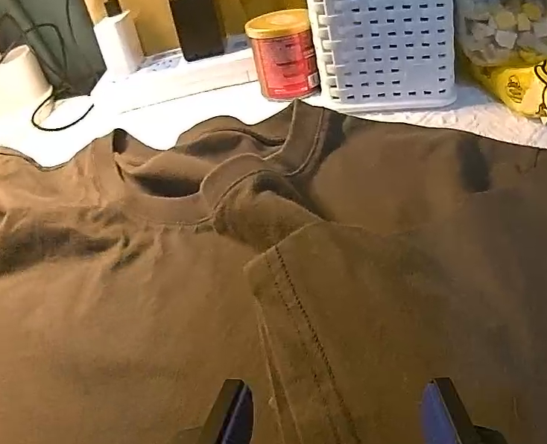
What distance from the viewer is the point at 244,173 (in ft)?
0.757

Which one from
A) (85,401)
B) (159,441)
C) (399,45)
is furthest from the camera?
(399,45)

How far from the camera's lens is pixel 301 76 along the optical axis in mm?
338

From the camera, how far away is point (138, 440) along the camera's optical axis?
0.165 m

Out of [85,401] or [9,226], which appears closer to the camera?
[85,401]

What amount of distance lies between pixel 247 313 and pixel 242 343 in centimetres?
1.6

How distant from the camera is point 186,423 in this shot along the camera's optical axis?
167 mm

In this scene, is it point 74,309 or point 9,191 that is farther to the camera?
point 9,191

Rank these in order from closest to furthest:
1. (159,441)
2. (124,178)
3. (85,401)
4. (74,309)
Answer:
(159,441)
(85,401)
(74,309)
(124,178)

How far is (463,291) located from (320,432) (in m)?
0.079

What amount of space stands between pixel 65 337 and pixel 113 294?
0.035 meters

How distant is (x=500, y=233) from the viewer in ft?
0.619

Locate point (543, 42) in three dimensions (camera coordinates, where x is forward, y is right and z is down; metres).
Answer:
(0.250, 0.173, -0.125)

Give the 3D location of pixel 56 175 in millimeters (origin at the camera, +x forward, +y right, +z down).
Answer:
(332, -171, -39)

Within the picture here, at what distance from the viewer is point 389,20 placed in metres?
0.268

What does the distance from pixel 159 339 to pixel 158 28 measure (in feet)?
1.074

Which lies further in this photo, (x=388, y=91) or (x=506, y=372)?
(x=388, y=91)

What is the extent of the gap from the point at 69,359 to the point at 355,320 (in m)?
0.139

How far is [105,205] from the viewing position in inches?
11.21

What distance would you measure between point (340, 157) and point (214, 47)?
0.611 feet

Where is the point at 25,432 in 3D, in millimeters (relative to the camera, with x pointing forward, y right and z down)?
(176, -119, 93)

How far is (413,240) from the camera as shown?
0.199 meters

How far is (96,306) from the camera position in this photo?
224 mm
